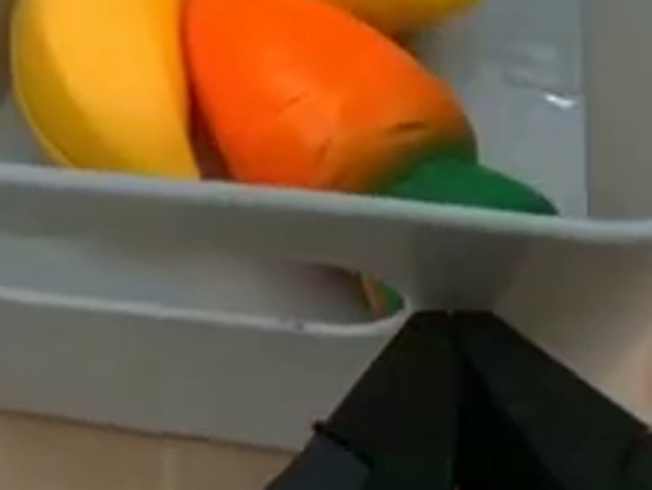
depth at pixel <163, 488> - 15.7 cm
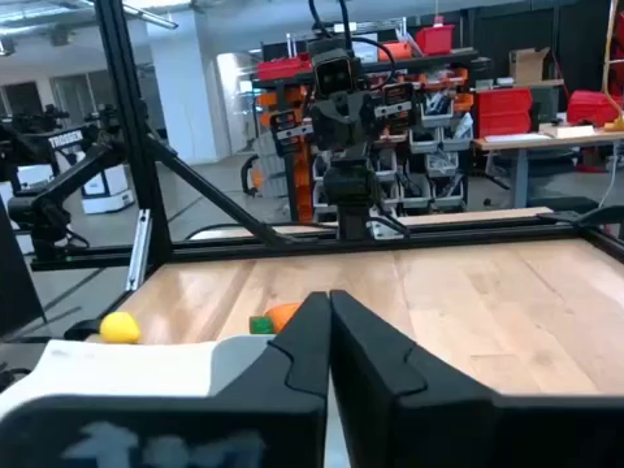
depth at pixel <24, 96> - 434.8 cm
